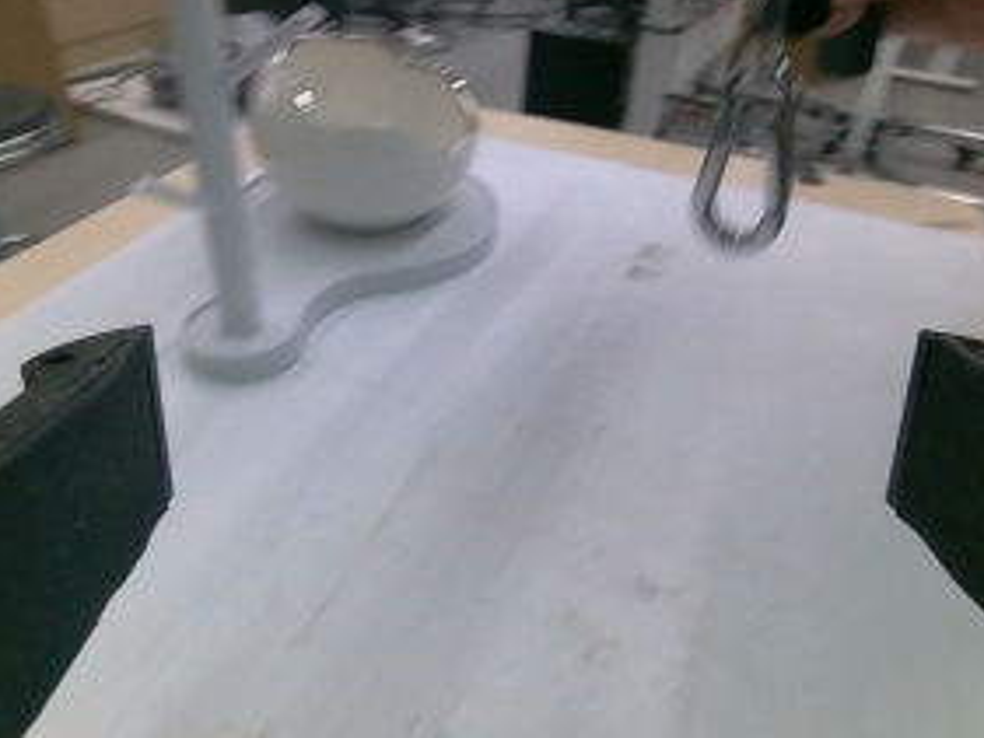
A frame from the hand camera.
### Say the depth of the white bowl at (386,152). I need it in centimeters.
Around 40.5 cm.

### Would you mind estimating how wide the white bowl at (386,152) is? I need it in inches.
About 4.9 in, judging by the image.

